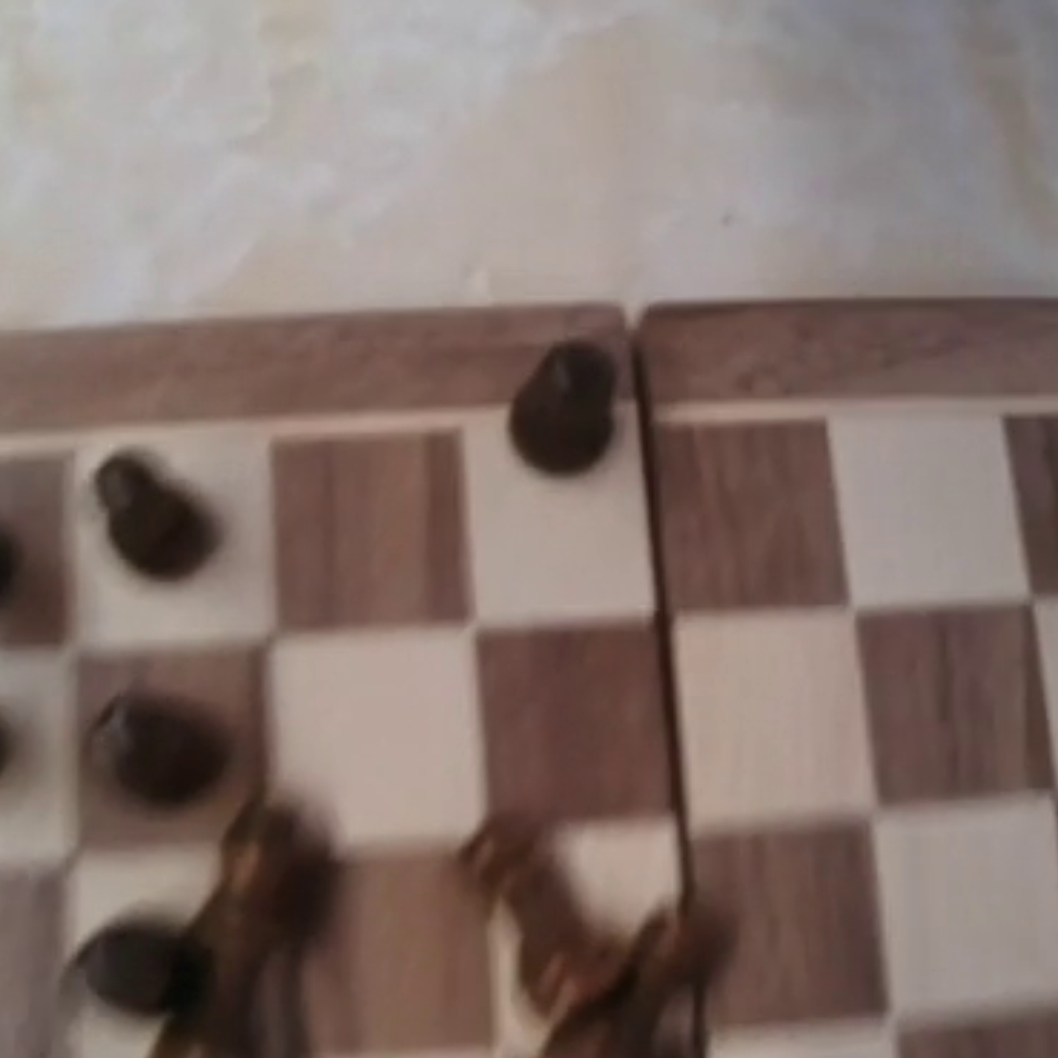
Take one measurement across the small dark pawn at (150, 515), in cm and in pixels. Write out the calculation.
Actual size: about 1.2 cm
Edges: (117, 549), (180, 486)
Size in the image = sqrt((180 - 117)^2 + (549 - 486)^2) = 89 px
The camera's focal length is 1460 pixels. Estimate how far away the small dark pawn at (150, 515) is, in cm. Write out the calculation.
Distance from the camera = focal length * actual size / size in the image = 1460 * 1.2 / 89 = 19.7 cm
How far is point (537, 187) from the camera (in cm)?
26.2
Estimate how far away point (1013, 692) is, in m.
0.22
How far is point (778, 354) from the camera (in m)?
0.23
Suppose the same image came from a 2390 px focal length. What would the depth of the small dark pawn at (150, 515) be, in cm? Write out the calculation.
Distance from the camera = focal length * actual size / size in the image = 2390 * 1.2 / 89 = 32.2 cm
